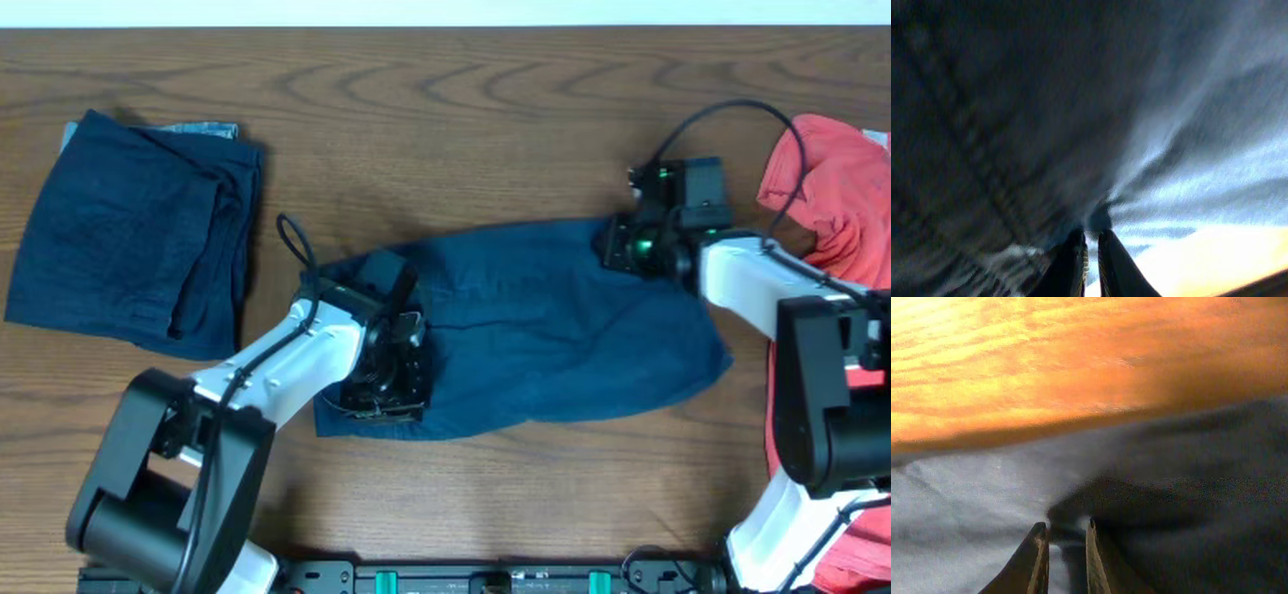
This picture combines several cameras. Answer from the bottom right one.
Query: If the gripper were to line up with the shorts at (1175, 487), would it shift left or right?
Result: Right
